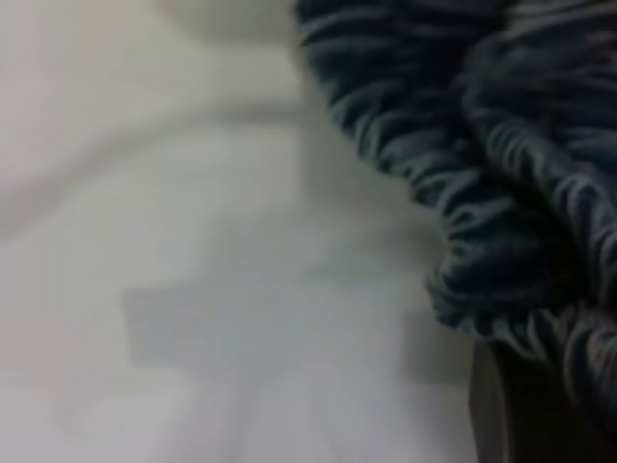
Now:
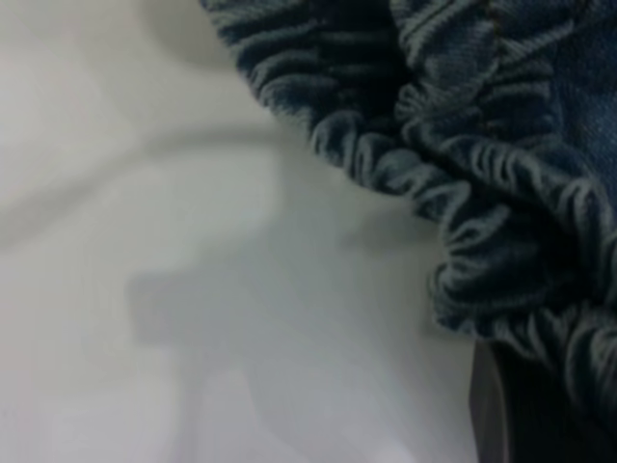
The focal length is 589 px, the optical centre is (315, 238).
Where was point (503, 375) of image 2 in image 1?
on the gripper
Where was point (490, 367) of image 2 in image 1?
on the gripper
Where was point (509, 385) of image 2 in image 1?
on the gripper
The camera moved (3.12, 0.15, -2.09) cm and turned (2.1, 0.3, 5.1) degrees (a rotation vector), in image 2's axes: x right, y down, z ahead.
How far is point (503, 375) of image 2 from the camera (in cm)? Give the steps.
Same point in image 1: it moves with the camera, so can't triangulate
Depth ≈ 10.6 cm
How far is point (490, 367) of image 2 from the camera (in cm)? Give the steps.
Same point in image 1: it moves with the camera, so can't triangulate
Depth ≈ 11.5 cm
